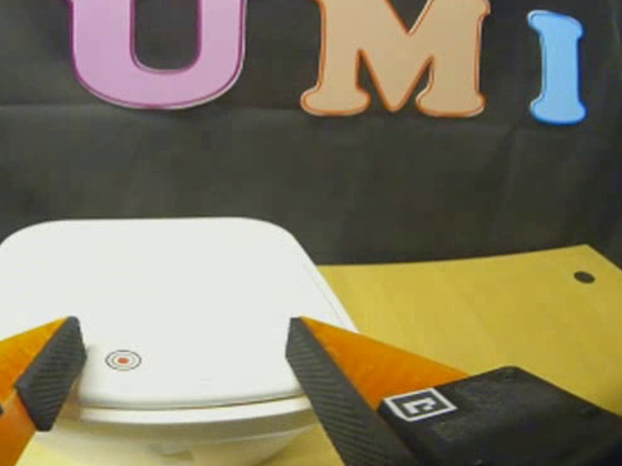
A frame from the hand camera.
- What is the distance between the camera and pixel x=398, y=231?
- 76.2 cm.
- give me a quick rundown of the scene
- A white container with a rounded lid sits on a yellowish wooden surface, between the orange and black fingers of a gripper. Behind it is a dark backdrop with big colourful letters on it.
- The white bin @ x=153, y=326 vs pixel x=0, y=147: is the first one farther from the camera?
- No.
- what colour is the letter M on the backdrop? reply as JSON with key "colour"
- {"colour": "light brown"}
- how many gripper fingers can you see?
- There are two gripper fingers in view.
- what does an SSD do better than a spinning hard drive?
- An SSD reads and writes data much faster because it has no moving parts.
